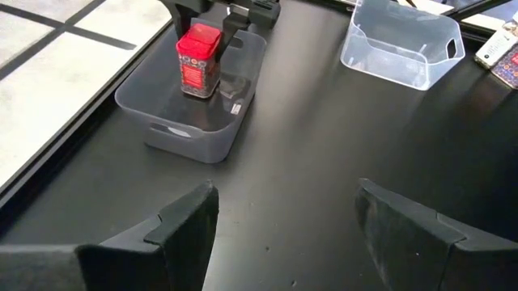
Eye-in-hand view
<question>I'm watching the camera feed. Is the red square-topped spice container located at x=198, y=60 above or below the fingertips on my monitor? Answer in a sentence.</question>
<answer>The red square-topped spice container located at x=198, y=60 appears above the fingertips in the image.</answer>
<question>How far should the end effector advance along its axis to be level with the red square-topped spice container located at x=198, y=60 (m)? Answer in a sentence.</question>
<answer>The gripper's remaining advance to be level with the red square-topped spice container located at x=198, y=60 is 0.270 m.</answer>
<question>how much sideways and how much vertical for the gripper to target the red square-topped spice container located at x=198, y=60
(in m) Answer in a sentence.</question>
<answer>The planar move that aligns the end effector with the red square-topped spice container located at x=198, y=60 is 0.095 m left and 0.047 m up.</answer>
